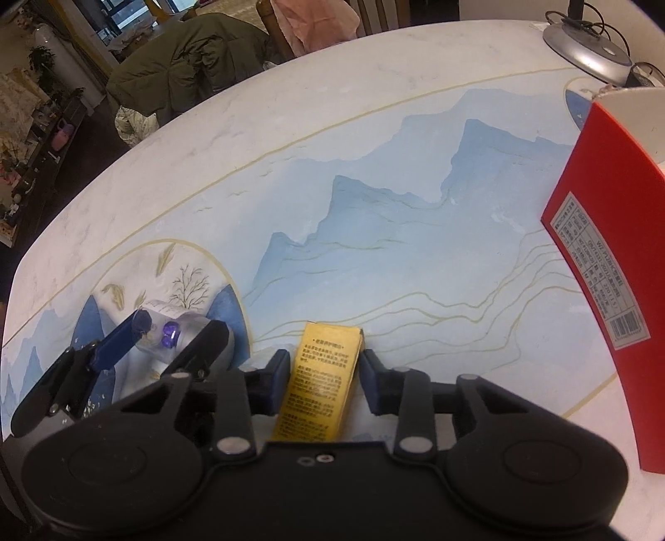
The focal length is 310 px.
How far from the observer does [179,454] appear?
5.0cm

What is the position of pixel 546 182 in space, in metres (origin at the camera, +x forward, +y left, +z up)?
(0.189, -0.174, 0.080)

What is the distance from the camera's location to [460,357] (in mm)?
165

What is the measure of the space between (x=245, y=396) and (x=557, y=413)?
0.18 metres

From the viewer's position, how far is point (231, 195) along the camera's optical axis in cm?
25.9

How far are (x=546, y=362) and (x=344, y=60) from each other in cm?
37.8

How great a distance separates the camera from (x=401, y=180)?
221 millimetres

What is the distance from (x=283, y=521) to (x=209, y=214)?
0.26 meters

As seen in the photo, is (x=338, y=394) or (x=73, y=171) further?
(x=73, y=171)

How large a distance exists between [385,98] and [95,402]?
40.7cm

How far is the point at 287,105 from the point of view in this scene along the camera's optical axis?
0.962 ft

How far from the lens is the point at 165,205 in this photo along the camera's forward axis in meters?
0.28

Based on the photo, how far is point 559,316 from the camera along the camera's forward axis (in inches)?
6.11

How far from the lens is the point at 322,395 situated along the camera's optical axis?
136 millimetres

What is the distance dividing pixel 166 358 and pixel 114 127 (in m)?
3.25

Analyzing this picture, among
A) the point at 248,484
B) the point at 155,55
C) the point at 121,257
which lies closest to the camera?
the point at 248,484

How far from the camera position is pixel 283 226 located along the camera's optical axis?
23.1 cm

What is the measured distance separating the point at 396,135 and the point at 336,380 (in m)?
0.21

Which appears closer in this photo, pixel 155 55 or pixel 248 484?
pixel 248 484

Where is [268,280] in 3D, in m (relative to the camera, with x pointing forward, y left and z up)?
(0.217, 0.040, 0.003)

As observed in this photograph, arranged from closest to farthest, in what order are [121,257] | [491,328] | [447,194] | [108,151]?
[491,328], [447,194], [121,257], [108,151]

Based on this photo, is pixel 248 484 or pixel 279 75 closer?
pixel 248 484

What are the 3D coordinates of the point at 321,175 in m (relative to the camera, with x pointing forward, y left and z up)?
(0.241, 0.003, 0.088)
